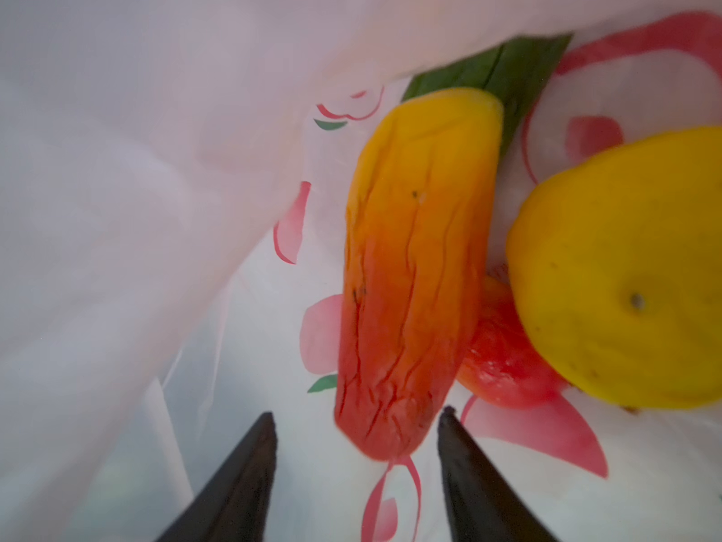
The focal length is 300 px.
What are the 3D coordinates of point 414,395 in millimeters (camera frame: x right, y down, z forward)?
(18, 40, 106)

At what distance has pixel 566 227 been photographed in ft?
0.264

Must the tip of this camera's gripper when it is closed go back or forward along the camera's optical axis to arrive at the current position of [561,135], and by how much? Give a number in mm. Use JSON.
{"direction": "forward", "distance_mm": 28}

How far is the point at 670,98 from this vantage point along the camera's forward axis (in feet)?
0.334

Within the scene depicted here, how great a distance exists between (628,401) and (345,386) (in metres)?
0.083

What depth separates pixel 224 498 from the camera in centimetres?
6.4

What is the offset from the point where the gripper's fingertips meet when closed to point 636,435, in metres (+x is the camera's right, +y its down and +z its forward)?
(0.115, 0.016, 0.032)

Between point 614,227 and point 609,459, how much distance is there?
0.390ft

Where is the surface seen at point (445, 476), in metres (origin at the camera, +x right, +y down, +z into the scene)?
(0.025, 0.057, 0.093)

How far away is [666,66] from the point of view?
101 millimetres

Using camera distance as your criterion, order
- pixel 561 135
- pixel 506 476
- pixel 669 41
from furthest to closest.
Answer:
pixel 506 476 → pixel 561 135 → pixel 669 41

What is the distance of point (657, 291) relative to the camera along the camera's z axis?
0.229ft

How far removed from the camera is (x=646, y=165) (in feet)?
0.224

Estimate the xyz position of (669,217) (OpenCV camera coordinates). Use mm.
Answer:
(67, -11, 66)

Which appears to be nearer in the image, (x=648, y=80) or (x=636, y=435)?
(x=648, y=80)

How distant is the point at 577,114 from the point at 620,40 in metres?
0.024

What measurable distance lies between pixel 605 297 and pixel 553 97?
8.9 cm

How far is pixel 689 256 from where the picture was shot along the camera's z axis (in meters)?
0.065

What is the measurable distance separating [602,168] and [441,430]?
0.079 m

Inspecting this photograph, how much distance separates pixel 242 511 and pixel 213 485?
0.012 meters

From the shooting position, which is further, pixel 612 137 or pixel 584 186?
pixel 612 137

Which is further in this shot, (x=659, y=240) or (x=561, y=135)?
(x=561, y=135)

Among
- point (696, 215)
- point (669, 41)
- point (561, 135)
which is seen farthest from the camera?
point (561, 135)

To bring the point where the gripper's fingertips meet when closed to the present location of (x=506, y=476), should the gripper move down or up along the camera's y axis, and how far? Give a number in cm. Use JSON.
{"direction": "down", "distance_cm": 6.0}

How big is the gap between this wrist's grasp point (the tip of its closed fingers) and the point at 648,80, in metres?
0.149

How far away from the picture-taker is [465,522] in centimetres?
8.1

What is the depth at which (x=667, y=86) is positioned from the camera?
10.2 cm
